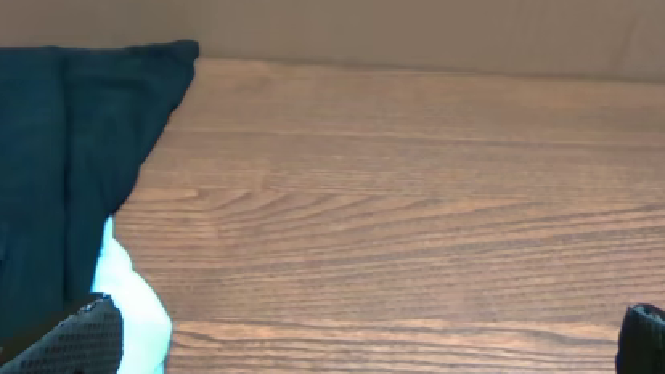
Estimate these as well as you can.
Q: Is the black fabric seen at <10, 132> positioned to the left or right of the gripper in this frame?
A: The black fabric seen at <10, 132>? left.
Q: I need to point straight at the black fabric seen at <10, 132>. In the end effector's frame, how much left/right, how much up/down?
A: You'd move 27.5 cm to the left and 9.5 cm down.
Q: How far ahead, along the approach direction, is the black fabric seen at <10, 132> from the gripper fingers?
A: About 28.1 cm.
